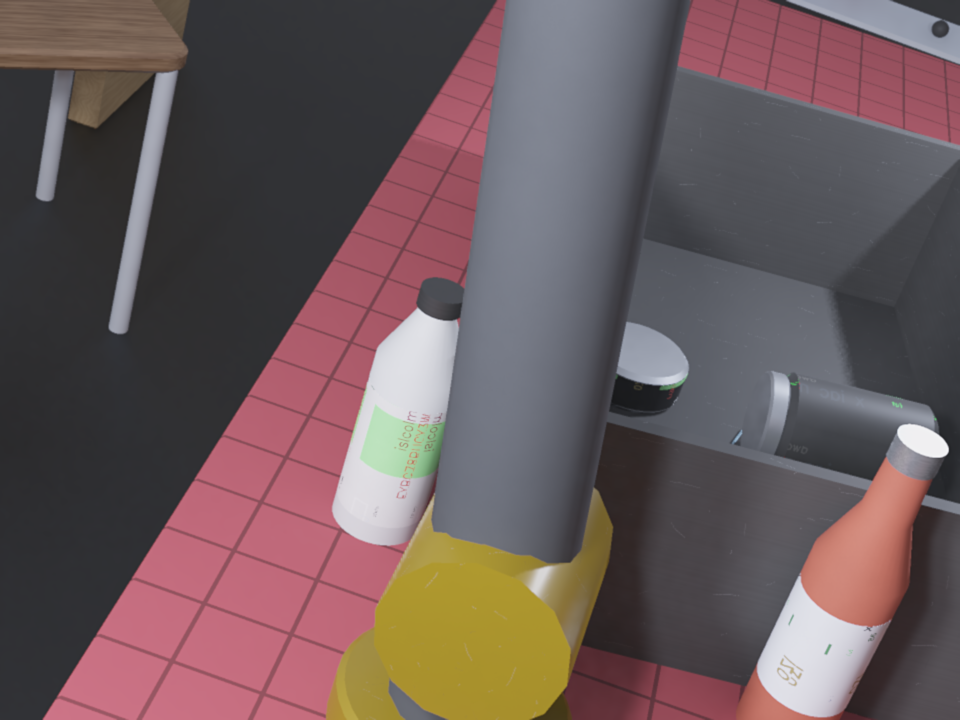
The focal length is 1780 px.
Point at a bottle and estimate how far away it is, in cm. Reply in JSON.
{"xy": [845, 593], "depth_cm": 103.8}
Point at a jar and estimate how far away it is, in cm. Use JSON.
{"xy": [827, 422], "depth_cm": 130.4}
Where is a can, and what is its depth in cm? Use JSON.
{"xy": [648, 371], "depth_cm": 138.0}
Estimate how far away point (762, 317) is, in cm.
158.3
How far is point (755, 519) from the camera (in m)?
1.085
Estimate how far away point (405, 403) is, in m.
1.116
